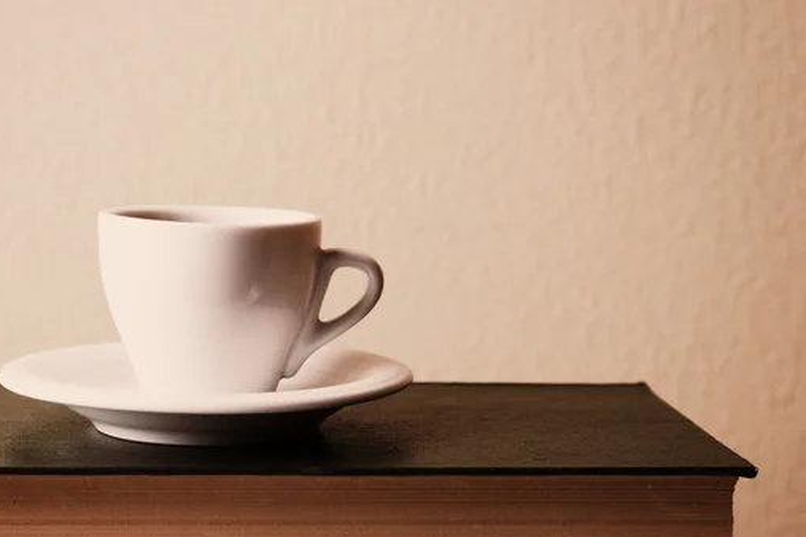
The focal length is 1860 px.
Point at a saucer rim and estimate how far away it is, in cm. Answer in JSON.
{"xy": [201, 402], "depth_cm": 56.4}
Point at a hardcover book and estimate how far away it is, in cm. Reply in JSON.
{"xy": [341, 502], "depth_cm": 57.3}
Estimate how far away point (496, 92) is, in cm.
78.2
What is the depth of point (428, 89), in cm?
77.9
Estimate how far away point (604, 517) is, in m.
0.576
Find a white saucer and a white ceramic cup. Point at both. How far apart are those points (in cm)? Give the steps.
White saucer: at (199, 413), depth ≈ 56.6 cm
White ceramic cup: at (223, 293), depth ≈ 59.3 cm
Offset across the image ≈ 3.8 cm
Depth offset = 59.3 - 56.6 = 2.7 cm
Total distance = √(offset across the image² + depth offset²) = √(3.8² + 2.7²) = 4.7 cm
